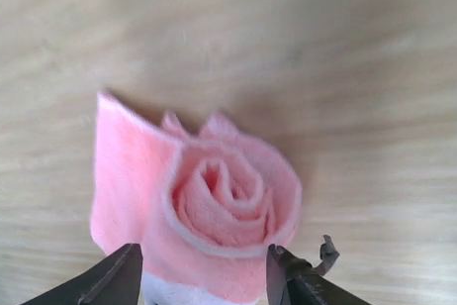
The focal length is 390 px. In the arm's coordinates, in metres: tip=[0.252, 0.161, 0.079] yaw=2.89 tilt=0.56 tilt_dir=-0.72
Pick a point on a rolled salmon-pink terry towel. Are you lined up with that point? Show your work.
Rolled salmon-pink terry towel: at (223, 204)
Spot straight below the gripper: (252, 190)
Gap right in the picture ~ -0.010 m
Gap up in the picture ~ -0.005 m
Picture right, in the arm's axes = (cos(yaw), sin(yaw)) = (cos(2.89), sin(2.89)) = (-0.969, 0.249)
Picture up, in the arm's axes = (-sin(yaw), cos(yaw)) = (-0.249, -0.969)
Move = gap right * picture right + gap up * picture up = -0.010 * (-0.969, 0.249) + (-0.005) * (-0.249, -0.969) = (0.011, 0.002) m
Target = tip + move = (0.252, 0.161) + (0.011, 0.002) = (0.263, 0.163) m
Length of the move = sqrt(0.011**2 + 0.002**2) = 0.011 m
Lined up (within 0.02 m)? 0.011 < 0.02, so yes
